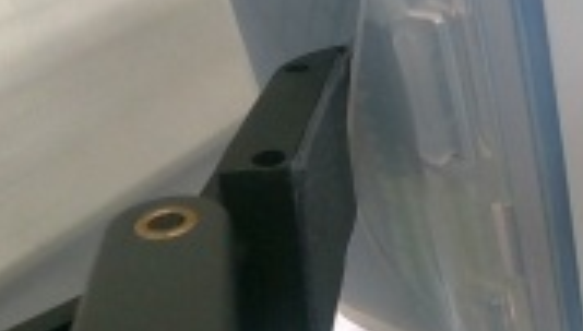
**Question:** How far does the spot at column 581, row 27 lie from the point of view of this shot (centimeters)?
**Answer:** 11.0 centimeters

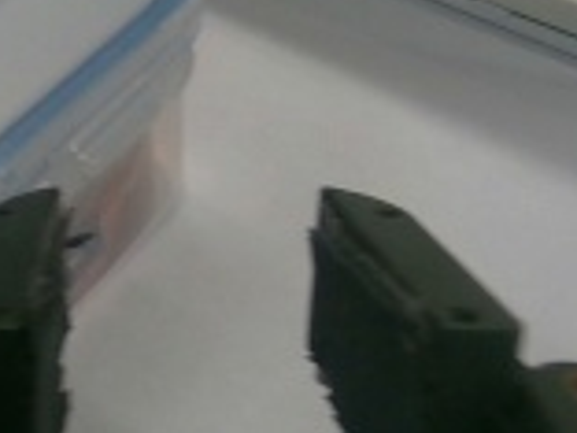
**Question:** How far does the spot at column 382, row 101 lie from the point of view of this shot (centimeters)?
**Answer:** 22.3 centimeters

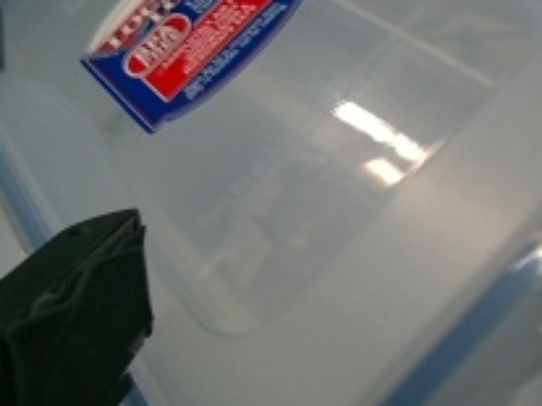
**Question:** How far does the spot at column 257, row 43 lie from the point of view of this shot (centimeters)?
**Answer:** 12.5 centimeters

